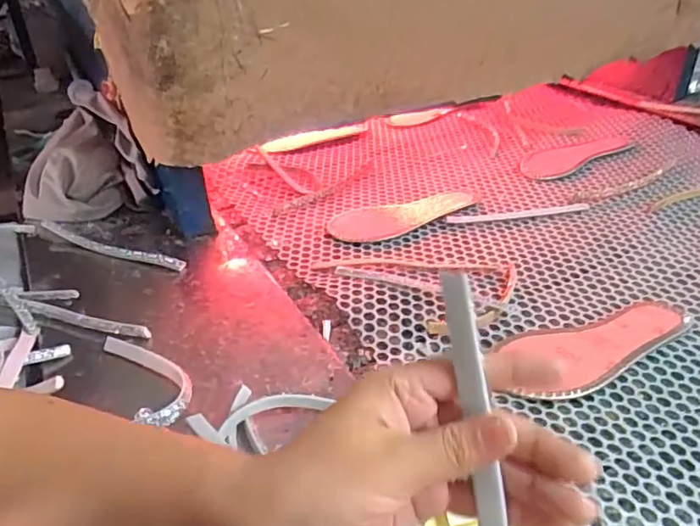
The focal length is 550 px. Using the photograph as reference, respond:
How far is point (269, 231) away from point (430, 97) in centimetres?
27.3

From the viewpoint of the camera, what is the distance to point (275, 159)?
3.052ft

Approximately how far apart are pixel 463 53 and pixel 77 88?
2.585 ft

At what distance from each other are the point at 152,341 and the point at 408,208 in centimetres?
38.0

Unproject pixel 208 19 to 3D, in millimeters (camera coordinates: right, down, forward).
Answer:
(-142, -243, 552)

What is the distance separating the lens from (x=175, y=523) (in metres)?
0.248

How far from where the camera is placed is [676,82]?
98.7 centimetres

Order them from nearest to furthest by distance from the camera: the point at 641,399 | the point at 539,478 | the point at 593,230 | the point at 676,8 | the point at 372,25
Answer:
1. the point at 539,478
2. the point at 641,399
3. the point at 372,25
4. the point at 593,230
5. the point at 676,8

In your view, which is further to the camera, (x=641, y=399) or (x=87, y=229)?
(x=87, y=229)

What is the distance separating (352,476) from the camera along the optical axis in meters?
0.215

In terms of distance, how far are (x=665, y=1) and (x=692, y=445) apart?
2.230ft

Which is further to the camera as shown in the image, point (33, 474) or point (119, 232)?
point (119, 232)

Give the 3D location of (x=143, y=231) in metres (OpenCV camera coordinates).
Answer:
(-0.265, -0.041, 0.709)

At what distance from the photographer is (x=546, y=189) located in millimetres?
806

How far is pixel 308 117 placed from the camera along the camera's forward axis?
0.644m

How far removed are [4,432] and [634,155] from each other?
2.907 feet

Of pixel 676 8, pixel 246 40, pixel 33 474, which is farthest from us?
pixel 676 8

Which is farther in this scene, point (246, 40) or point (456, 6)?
point (456, 6)

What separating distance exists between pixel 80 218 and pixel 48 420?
0.467m

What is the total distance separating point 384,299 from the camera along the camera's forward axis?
1.950 ft

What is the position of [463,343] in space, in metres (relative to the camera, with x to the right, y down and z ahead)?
(0.050, 0.035, 0.242)

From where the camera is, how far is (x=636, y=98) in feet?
3.352

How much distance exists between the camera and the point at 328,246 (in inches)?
28.04
